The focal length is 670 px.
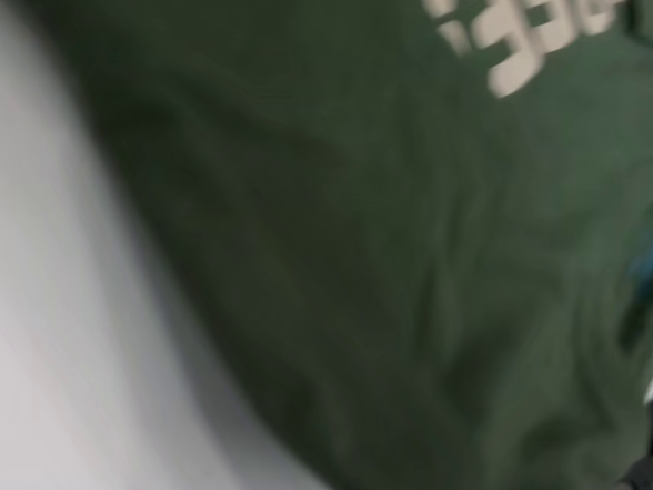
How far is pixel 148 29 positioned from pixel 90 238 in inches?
2.22

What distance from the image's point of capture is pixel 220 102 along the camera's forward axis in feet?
0.619

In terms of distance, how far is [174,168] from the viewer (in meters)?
0.182

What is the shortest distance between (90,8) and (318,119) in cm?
7.3

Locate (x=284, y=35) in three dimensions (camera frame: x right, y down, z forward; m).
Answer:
(-0.013, -0.064, 0.206)

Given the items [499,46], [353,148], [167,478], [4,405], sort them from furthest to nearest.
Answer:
1. [499,46]
2. [353,148]
3. [167,478]
4. [4,405]

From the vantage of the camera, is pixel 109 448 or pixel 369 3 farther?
pixel 369 3

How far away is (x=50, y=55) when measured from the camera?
167 millimetres

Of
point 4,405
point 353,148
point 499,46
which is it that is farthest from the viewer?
point 499,46

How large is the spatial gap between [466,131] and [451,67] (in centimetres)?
2.5

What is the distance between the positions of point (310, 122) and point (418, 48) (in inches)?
2.50

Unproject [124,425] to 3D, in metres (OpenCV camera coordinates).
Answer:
(-0.051, 0.046, 0.173)

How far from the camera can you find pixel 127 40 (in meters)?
0.174

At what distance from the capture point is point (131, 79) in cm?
17.5

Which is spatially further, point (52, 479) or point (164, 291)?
point (164, 291)

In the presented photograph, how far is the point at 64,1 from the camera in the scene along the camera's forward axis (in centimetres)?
16.6

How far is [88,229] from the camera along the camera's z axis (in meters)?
0.170

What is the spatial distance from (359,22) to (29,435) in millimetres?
159

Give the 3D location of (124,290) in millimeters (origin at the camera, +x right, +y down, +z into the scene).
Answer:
(-52, 12, 175)

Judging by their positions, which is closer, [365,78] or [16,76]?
[16,76]

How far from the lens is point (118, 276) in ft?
0.573

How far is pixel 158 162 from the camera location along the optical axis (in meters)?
0.180

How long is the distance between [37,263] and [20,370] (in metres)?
0.025
